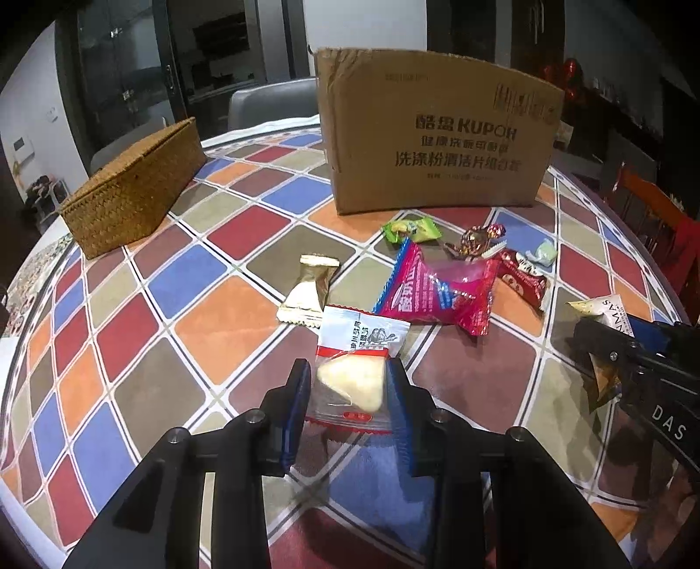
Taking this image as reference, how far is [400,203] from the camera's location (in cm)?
23.5

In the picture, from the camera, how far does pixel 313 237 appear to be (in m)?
0.223

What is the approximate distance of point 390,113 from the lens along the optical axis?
0.540 feet

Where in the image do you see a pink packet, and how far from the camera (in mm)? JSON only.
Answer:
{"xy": [438, 289], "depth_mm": 141}

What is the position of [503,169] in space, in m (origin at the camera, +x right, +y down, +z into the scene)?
(0.152, -0.124, 0.207)

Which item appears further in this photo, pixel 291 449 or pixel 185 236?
pixel 185 236

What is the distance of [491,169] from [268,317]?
0.770ft

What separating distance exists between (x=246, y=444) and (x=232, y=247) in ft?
0.645

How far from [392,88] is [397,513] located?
0.844 ft

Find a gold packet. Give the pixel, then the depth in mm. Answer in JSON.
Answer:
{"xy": [309, 289], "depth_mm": 171}

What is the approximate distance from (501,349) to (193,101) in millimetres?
3700

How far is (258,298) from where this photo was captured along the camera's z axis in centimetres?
18.3

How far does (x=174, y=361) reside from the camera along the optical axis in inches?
6.00

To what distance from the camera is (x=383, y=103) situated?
0.158 m

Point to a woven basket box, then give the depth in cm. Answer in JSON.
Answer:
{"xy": [136, 193], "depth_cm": 22.1}

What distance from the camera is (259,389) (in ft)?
0.460

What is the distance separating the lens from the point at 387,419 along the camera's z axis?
10.9cm

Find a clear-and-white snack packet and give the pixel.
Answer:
[355, 368]

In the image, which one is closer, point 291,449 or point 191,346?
point 291,449

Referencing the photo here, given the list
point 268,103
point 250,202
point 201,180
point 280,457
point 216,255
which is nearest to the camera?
point 280,457

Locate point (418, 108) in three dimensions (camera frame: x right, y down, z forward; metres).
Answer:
(0.054, -0.143, 0.162)
